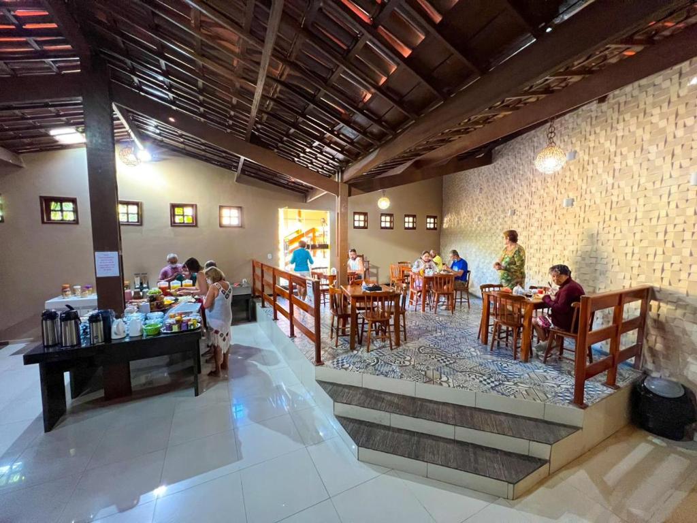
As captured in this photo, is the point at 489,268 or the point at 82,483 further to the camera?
the point at 489,268

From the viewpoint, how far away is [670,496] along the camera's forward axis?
2.06 metres

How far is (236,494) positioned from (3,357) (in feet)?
18.0

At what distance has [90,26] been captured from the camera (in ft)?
8.96

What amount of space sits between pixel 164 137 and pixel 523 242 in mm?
7958

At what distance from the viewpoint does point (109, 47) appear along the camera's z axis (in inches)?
117

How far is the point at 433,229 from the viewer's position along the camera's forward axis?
9469 millimetres

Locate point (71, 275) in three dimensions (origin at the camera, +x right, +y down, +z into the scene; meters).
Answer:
(-5.86, 0.29, 5.60)

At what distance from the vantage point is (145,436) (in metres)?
2.62

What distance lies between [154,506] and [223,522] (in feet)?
1.85

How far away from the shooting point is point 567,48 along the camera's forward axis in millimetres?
1771

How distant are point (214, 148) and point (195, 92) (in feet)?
7.67

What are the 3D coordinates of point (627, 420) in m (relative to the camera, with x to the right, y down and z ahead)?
(3.01, 1.71, 2.86)

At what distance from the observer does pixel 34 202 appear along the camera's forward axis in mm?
5246

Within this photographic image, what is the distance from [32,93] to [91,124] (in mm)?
623

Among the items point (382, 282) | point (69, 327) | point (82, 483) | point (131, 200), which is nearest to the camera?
point (82, 483)

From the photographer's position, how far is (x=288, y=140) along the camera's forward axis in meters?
4.71

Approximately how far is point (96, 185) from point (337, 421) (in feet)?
12.4

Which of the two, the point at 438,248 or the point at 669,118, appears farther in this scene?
the point at 438,248

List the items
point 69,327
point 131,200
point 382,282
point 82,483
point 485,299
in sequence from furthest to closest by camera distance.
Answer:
1. point 382,282
2. point 131,200
3. point 485,299
4. point 69,327
5. point 82,483

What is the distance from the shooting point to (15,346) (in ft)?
16.3

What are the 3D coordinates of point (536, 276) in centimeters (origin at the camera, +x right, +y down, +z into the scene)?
(370, 30, 521)
